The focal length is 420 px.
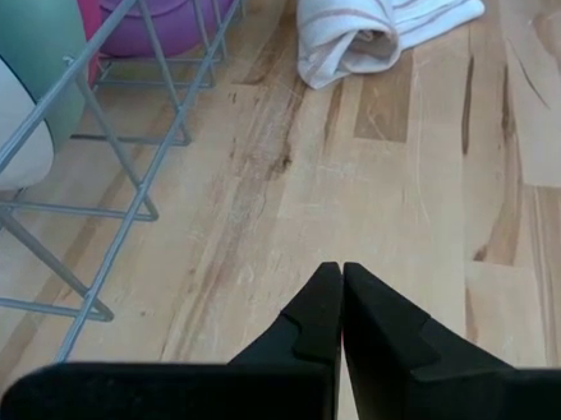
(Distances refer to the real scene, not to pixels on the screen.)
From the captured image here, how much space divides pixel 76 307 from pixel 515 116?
14.55 inches

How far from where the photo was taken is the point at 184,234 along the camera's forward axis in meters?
0.303

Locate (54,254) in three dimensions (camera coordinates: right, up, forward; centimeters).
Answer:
(-16.4, -3.3, 30.3)

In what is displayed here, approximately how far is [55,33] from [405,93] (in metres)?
0.277

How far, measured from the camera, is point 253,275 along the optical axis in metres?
0.277

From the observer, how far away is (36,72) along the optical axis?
221mm

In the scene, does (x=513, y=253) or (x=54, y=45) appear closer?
(x=54, y=45)

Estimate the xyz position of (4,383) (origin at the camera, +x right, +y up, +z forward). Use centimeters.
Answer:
(-16.6, -10.4, 24.9)

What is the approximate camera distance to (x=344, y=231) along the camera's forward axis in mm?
291

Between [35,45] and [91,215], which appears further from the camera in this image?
[91,215]

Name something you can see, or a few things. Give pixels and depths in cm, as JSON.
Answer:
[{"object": "bench", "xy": [415, 197], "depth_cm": 30.3}]

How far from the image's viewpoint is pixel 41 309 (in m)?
0.275

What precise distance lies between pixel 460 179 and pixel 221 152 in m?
0.192

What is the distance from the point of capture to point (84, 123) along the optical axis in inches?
15.16

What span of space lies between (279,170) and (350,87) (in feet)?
0.388

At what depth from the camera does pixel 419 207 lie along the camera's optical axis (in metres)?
0.297

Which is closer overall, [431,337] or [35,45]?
[431,337]

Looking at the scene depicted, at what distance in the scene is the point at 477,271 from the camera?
10.35 inches
